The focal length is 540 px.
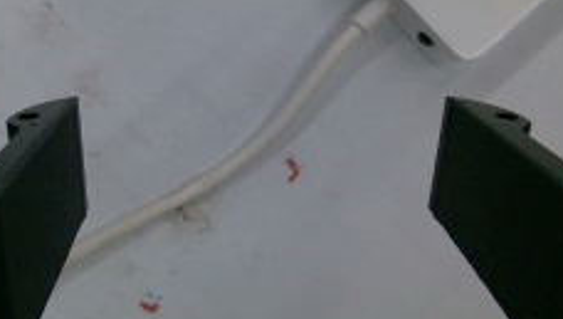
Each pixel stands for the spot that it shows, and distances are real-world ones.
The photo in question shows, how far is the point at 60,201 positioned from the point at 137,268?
0.565 ft

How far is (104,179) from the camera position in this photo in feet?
0.823

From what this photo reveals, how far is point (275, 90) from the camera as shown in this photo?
0.254 m

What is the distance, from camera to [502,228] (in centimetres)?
9.7

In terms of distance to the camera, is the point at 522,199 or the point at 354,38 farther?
the point at 354,38

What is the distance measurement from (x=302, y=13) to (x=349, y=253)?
116 mm

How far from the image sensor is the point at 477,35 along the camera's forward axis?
0.232 metres

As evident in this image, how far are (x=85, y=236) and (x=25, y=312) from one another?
0.184 metres

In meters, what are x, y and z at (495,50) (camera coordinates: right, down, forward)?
(0.099, -0.051, 0.262)

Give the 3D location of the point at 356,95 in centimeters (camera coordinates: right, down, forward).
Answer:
(3.5, -3.1, 25.8)

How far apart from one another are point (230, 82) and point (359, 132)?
0.065 meters

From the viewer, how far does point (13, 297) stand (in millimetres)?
73

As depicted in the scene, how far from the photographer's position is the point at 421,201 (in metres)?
0.267

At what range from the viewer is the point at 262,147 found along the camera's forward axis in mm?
255

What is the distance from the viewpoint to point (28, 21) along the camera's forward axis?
23.9cm

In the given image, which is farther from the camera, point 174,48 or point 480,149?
point 174,48

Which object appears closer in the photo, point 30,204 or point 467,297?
point 30,204
